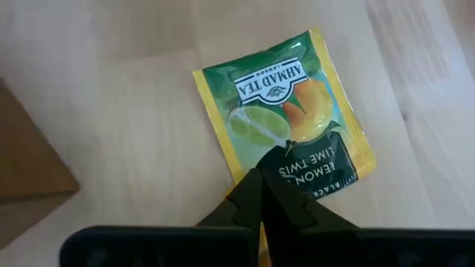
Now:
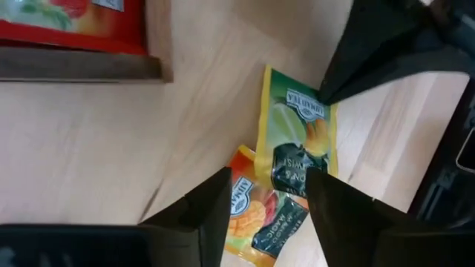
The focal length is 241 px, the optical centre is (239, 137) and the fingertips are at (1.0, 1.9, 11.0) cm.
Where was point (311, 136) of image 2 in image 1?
[297, 118]
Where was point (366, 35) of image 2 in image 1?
out of view
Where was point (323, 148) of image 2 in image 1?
[322, 118]
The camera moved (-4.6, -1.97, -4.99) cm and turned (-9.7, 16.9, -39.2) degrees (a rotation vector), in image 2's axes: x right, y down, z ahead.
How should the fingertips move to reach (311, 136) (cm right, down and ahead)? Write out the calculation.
In image 1: (297, 118)
Lens distortion: small
With the camera's turn undone = (297, 118) rotated by (9.7, -16.9, 39.2) degrees = (243, 98)
Disparity in x = 243 − 311 = -68 px
Pixels from centre = 243 − 239 = 4 px
Depth = (focal length × move right − pixels from centre × move ahead) ÷ disparity = (241 × (-4.6) − 4 × (-4.99)) ÷ (-68) = (-1108.6 − (-19.96)) ÷ (-68) = -1088.64 ÷ (-68) = 16.0 cm
Right of the camera = (x − centre x) × depth ÷ focal length = (311 − 239) × 16.0 ÷ 241 = 4.8 cm
Down from the camera = (y − centre y) × depth ÷ focal length = (136 − 137) × 16.0 ÷ 241 = -0.1 cm
From the fingertips = (right, down, depth) − fingertips = (4.8, -0.1, 16.0) − (1.0, 1.9, 11.0) = (3.8, -2.0, 5.0) cm
Between the fingers? no
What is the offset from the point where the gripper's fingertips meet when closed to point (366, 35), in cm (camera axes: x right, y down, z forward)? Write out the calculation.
In image 1: out of view, so can't triangulate
Depth by eye ≈ 12.8 cm
Right of the camera = (x − centre x) × depth ÷ focal length = (366 − 239) × 12.8 ÷ 241 = 6.7 cm
Down from the camera = (y − centre y) × depth ÷ focal length = (35 − 137) × 12.8 ÷ 241 = -5.4 cm
From the fingertips = (right, down, depth) − fingertips = (6.7, -5.4, 12.8) − (1.0, 1.9, 11.0) = (5.7, -7.3, 1.8) cm
Between the fingers? no
